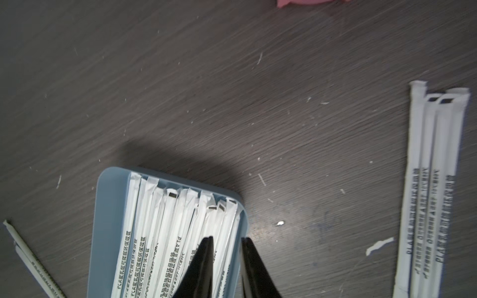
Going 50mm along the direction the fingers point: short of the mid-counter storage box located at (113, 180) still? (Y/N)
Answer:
Y
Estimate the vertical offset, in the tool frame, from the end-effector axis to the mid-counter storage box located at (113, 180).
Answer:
down 0.038m
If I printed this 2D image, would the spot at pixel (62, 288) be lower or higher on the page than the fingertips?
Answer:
lower
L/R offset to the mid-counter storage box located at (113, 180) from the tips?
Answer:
left 0.150m
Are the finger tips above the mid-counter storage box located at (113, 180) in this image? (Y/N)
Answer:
N
